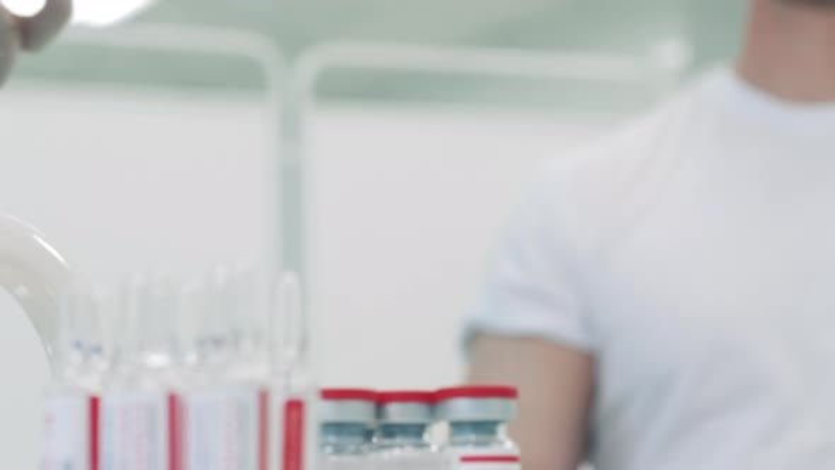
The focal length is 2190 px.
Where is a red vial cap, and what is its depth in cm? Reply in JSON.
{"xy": [477, 392], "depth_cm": 54.8}
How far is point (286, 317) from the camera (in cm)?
54.3
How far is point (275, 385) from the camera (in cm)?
52.0
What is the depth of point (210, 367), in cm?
52.3
